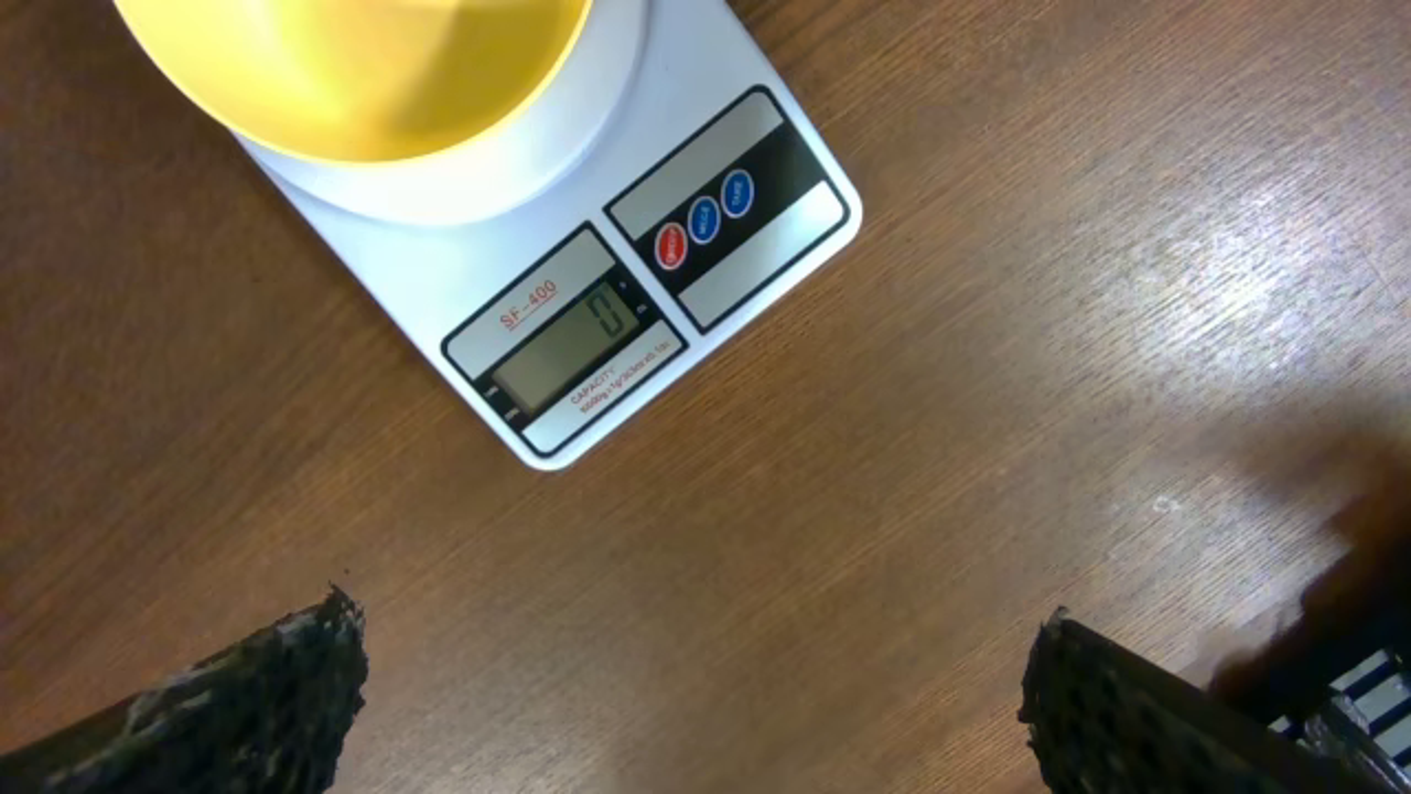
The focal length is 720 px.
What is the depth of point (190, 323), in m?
0.261
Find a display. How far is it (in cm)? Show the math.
Pixel: (596, 323)
Endpoints: (509, 394), (623, 300)
Size in the image = sqrt((623 - 509)^2 + (394 - 300)^2) = 148 px
Physical size ≈ 5.2 cm
Distance from the camera = focal length * physical size / size in the image = 720 * 5.2 / 148 = 25.3 cm
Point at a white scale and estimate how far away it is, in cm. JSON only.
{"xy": [576, 252], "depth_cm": 24.3}
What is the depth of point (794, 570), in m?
0.289
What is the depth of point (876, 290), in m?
0.272
